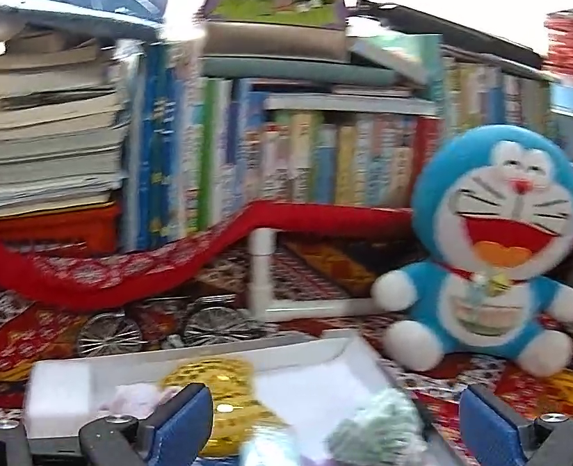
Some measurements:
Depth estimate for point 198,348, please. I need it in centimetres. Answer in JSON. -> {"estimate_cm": 44.3}
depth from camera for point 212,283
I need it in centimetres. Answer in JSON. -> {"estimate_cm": 56.2}
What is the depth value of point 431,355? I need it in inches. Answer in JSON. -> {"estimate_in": 18.7}
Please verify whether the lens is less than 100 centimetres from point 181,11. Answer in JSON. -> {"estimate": true}
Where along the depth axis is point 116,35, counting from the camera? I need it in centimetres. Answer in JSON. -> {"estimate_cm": 43.3}
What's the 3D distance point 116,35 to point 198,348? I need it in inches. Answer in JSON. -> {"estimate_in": 11.4}
